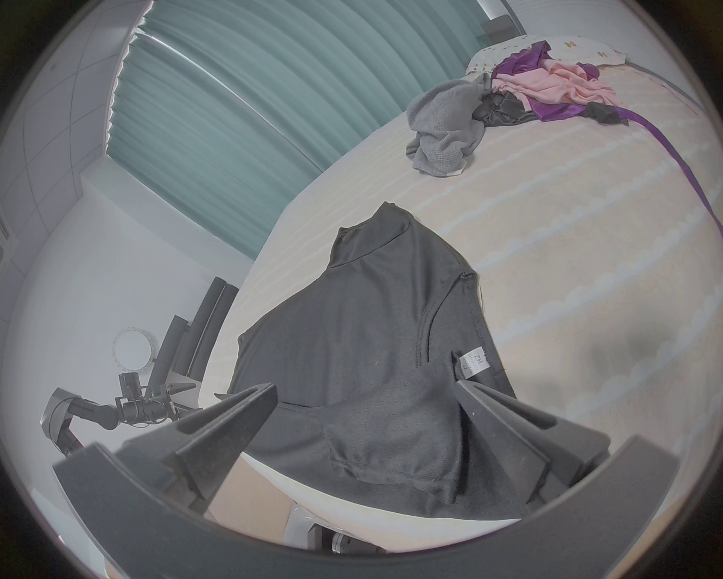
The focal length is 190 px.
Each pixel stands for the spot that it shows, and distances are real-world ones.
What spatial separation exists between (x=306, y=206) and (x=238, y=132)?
4.019 feet

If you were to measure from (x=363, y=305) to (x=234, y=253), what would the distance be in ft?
9.119

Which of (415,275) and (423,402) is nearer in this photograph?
(423,402)

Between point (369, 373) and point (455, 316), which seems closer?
point (455, 316)

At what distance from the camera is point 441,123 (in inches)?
9.88

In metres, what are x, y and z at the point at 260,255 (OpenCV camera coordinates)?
(-0.580, -0.194, 1.051)

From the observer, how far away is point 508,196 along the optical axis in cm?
19.5

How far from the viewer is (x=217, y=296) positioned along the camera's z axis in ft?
6.696

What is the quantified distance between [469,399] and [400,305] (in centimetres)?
15.3

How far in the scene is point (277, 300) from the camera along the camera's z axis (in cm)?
49.7

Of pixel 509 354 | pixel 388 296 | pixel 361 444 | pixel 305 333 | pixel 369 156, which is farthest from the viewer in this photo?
pixel 369 156

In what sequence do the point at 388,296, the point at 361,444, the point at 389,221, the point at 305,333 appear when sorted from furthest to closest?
1. the point at 305,333
2. the point at 389,221
3. the point at 388,296
4. the point at 361,444

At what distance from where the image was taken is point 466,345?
155 mm

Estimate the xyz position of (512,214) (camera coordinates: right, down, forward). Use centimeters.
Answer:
(17.5, -8.6, 18.2)

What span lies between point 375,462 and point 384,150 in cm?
77.9

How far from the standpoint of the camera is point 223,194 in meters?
1.704

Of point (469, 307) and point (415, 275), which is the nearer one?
point (469, 307)

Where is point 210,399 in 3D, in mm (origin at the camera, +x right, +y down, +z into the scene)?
(-525, 383, 522)

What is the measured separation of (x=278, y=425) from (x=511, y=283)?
355mm

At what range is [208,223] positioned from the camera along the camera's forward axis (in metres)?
2.012

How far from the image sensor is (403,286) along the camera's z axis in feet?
0.767

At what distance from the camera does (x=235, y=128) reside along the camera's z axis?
1149mm

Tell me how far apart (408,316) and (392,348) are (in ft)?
0.129
